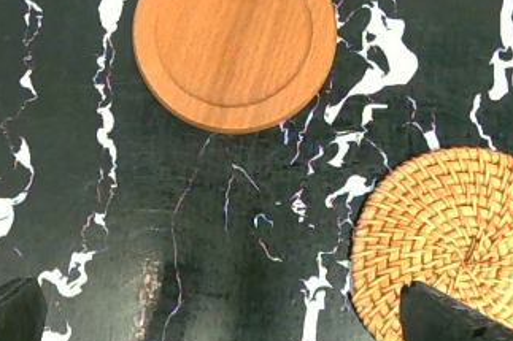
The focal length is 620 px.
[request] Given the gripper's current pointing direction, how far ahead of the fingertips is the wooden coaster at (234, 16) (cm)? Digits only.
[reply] 16.3
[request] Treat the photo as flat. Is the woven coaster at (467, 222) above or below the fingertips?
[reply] Above.
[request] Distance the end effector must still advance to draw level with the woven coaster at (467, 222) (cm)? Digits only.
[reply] 8.8
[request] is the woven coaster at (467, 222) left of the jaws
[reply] No.
